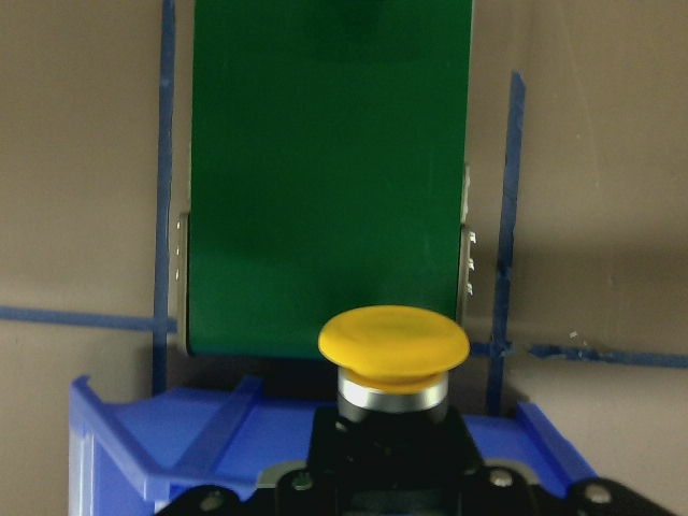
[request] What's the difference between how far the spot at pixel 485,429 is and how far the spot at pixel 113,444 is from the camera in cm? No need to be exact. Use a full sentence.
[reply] The spot at pixel 485,429 is farther from the camera than the spot at pixel 113,444 by 6cm.
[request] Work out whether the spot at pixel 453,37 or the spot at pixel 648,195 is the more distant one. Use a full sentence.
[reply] Seen from the camera, of the spot at pixel 453,37 and the spot at pixel 648,195 the further one is the spot at pixel 648,195.
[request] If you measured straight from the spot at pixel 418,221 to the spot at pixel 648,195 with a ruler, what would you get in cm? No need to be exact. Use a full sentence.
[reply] Measured in 3D, the distance from the spot at pixel 418,221 to the spot at pixel 648,195 is 17cm.
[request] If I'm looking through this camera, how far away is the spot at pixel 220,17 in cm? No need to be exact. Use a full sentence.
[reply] The depth of the spot at pixel 220,17 is 25cm.
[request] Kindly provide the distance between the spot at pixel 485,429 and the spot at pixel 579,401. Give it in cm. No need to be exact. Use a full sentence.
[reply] The spot at pixel 485,429 and the spot at pixel 579,401 are 8cm apart.
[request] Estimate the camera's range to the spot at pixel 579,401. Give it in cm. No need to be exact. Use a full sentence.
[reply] From where the picture was taken, the spot at pixel 579,401 is about 33cm away.
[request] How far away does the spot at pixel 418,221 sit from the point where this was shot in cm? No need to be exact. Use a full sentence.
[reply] The depth of the spot at pixel 418,221 is 25cm.
